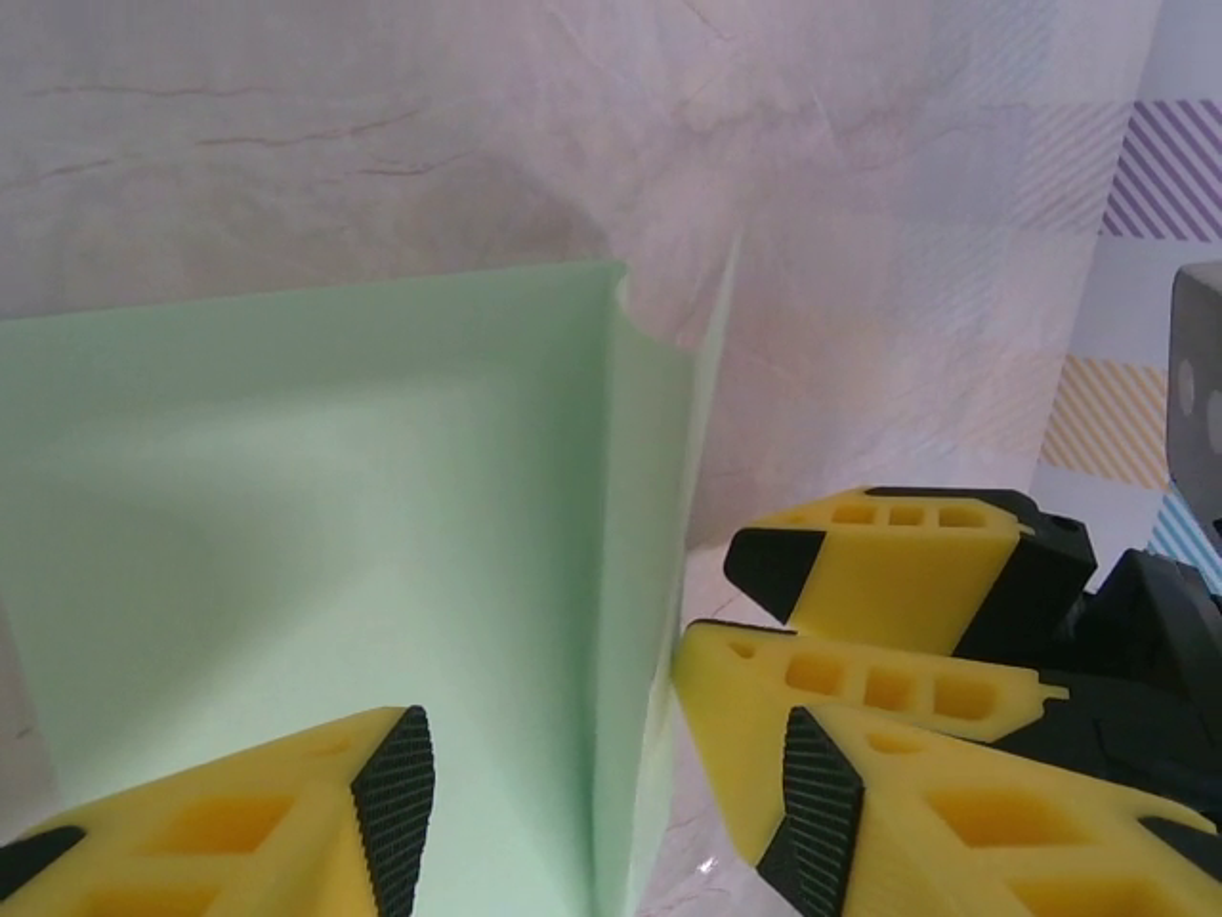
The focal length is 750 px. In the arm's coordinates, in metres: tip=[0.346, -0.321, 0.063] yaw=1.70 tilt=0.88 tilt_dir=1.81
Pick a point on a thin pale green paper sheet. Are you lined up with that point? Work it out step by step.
Thin pale green paper sheet: pixel (291, 511)
Where the gripper would land if it went straight down: (396, 623)
Offset right in the image ~ -0.014 m
Offset up in the image ~ 0.024 m
Image right, in the arm's axes = (cos(yaw), sin(yaw)) = (cos(1.70), sin(1.70)) = (-0.129, 0.992)
Image up, in the arm's axes = (-sin(yaw), cos(yaw)) = (-0.992, -0.129)
Move = offset right * image right + offset up * image up = -0.014 * (-0.129, 0.992) + 0.024 * (-0.992, -0.129) = (-0.022, -0.017) m
New position = tip + move = (0.346, -0.321) + (-0.022, -0.017) = (0.324, -0.338) m
Length of the move = sqrt((-0.022)**2 + (-0.017)**2) = 0.028 m
Lined up (within 0.02 m)? 0.028 >= 0.02, so no
